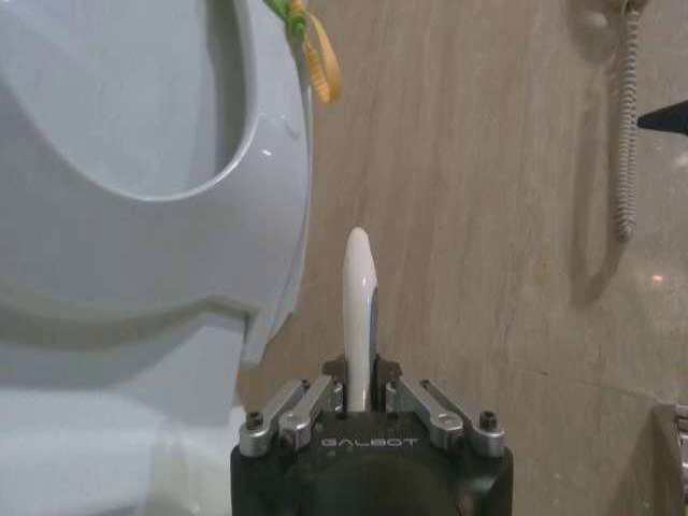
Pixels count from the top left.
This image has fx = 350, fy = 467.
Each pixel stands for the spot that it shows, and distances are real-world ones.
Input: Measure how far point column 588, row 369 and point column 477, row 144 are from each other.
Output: 324 mm
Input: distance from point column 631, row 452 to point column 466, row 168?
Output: 392 mm
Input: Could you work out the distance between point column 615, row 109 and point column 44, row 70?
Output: 687 mm
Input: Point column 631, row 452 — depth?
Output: 445 mm
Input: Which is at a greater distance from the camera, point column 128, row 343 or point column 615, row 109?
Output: point column 615, row 109
